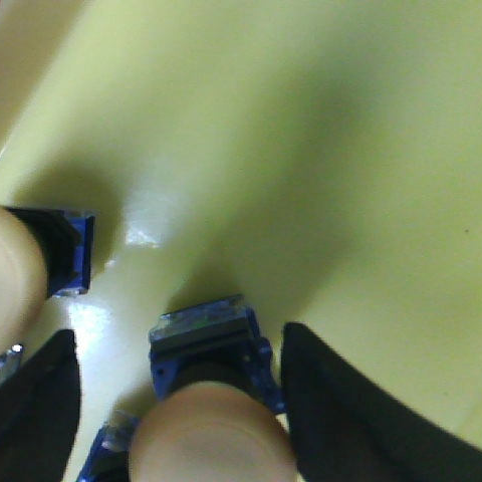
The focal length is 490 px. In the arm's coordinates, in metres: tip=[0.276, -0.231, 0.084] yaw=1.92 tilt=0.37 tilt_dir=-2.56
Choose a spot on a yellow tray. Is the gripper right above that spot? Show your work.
Yellow tray: pixel (291, 155)
Spot straight below the gripper: (187, 364)
Error right in the image ~ 0.035 m
Error up in the image ~ 0.058 m
Image right, in the arm's axes = (cos(yaw), sin(yaw)) = (cos(1.92), sin(1.92)) = (-0.342, 0.940)
Image up, in the arm's axes = (-sin(yaw), cos(yaw)) = (-0.940, -0.342)
Move = error right * image right + error up * image up = 0.035 * (-0.342, 0.940) + 0.058 * (-0.940, -0.342) = (-0.066, 0.013) m
Goal = tip + move = (0.276, -0.231) + (-0.066, 0.013) = (0.210, -0.218) m
Distance to move = sqrt((-0.066)**2 + 0.013**2) = 0.067 m
Lined up (within 0.02 m)? 0.067 >= 0.02, so no
